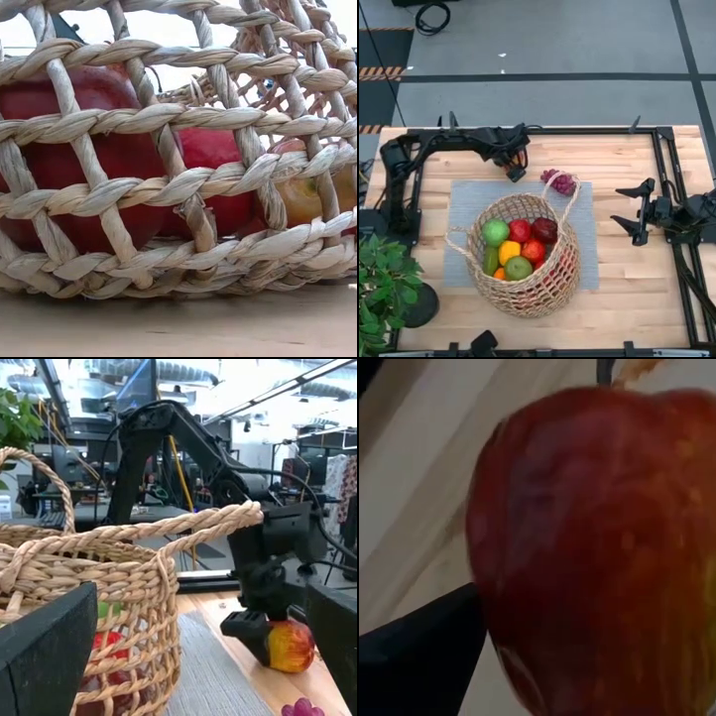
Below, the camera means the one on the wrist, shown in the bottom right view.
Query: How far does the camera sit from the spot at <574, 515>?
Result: roughly 0.064 meters
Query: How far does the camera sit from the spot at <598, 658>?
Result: roughly 0.064 meters
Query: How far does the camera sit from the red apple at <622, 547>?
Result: roughly 0.061 meters
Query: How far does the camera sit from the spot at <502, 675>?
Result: roughly 0.130 meters
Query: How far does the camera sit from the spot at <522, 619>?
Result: roughly 0.070 meters
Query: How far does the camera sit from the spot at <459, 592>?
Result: roughly 0.093 meters
